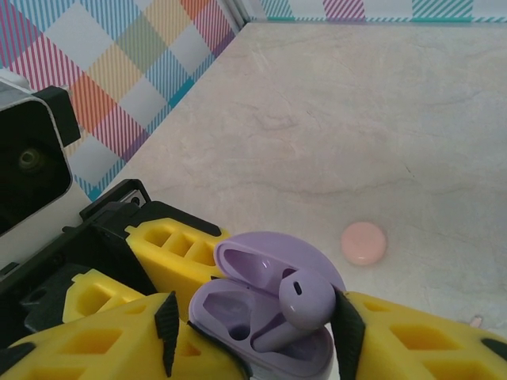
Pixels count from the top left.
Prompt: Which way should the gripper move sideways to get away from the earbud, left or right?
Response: left

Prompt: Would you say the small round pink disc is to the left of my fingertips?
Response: no

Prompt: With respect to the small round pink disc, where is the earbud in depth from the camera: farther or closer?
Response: closer

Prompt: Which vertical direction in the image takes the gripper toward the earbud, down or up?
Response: up

